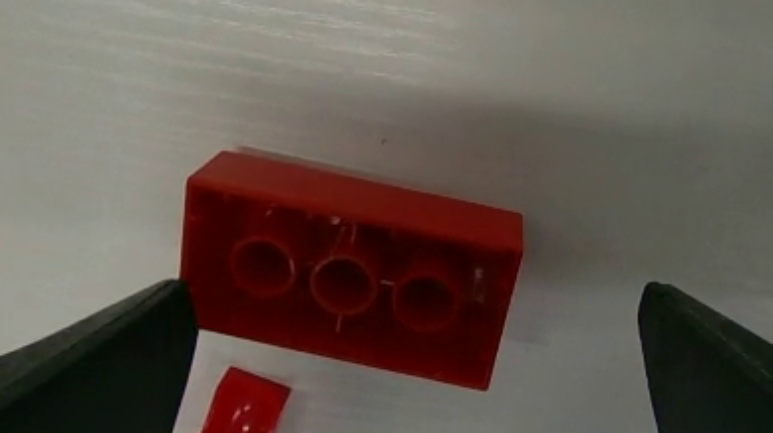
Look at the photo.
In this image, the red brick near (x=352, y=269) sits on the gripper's left.
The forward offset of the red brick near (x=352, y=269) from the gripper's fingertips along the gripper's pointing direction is 0.6 centimetres.
